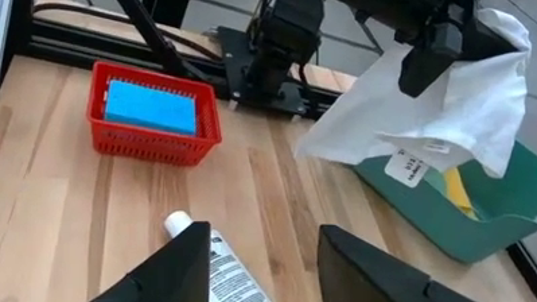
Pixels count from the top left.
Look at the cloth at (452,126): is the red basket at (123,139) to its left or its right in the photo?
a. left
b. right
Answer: a
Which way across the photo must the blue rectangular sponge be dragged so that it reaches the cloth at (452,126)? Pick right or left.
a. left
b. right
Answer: b
